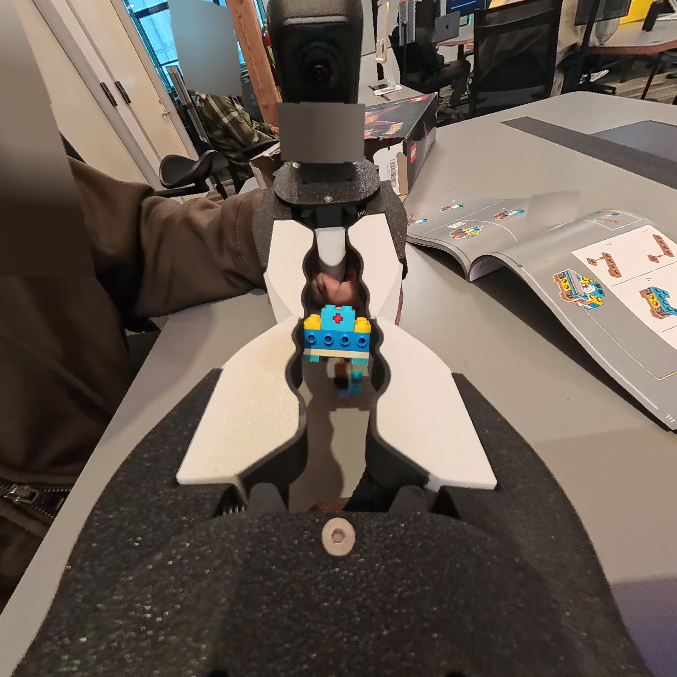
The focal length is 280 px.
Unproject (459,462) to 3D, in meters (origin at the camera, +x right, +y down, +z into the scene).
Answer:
(0.029, 0.029, 0.067)

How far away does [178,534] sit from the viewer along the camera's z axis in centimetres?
5.3

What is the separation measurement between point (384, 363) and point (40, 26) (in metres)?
3.52

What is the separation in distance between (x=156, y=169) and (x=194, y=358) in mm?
3401

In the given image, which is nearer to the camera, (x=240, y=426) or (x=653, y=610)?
(x=240, y=426)

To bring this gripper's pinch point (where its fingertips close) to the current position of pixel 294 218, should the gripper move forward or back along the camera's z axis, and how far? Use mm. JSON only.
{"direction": "forward", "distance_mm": 47}

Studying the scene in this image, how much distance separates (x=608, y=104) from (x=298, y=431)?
2.621 ft

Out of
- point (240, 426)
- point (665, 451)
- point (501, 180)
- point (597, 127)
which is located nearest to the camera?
point (240, 426)

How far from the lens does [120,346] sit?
0.29m

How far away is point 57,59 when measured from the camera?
2041mm

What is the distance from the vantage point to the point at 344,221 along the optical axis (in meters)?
0.20

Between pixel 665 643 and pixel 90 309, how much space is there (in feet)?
1.37

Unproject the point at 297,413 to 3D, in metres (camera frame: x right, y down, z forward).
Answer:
(-0.011, 0.021, 0.078)

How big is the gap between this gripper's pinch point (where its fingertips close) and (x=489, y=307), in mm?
160

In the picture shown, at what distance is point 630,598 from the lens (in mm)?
115

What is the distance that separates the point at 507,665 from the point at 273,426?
5.7 cm

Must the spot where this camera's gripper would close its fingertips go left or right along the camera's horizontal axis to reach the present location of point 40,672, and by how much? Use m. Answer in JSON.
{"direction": "left", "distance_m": 0.040}

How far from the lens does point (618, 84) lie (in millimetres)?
3312

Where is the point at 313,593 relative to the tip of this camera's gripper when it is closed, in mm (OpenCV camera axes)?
(-3, 47, -101)

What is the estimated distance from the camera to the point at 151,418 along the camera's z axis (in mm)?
234

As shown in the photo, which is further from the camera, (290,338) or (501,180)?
(501,180)

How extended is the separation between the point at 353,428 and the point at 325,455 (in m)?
0.03

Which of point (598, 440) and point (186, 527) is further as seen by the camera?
point (598, 440)

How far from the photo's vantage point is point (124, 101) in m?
2.51

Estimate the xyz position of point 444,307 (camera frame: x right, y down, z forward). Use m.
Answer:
(0.093, -0.027, 0.250)

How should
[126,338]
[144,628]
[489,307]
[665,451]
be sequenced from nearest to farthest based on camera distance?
1. [144,628]
2. [665,451]
3. [489,307]
4. [126,338]

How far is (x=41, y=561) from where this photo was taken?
6.83 inches
